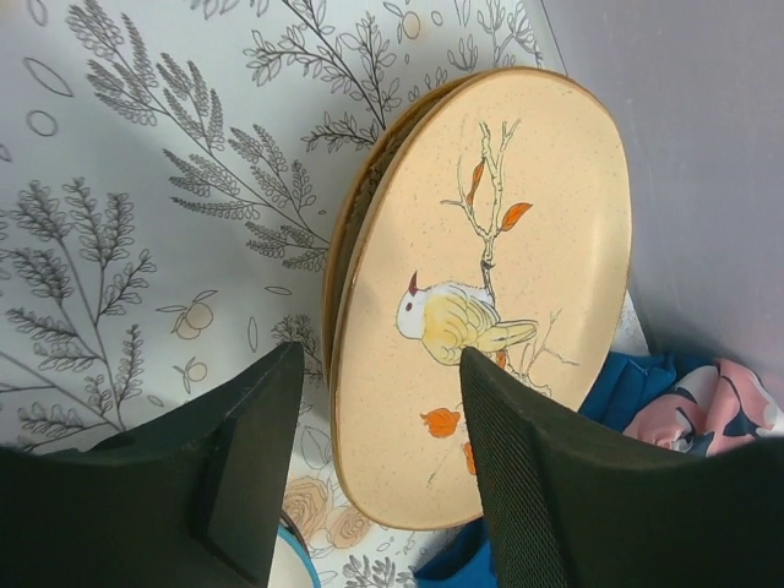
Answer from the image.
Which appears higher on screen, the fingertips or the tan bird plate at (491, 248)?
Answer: The tan bird plate at (491, 248)
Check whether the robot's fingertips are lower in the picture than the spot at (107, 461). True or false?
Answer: False
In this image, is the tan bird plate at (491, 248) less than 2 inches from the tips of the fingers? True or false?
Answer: False
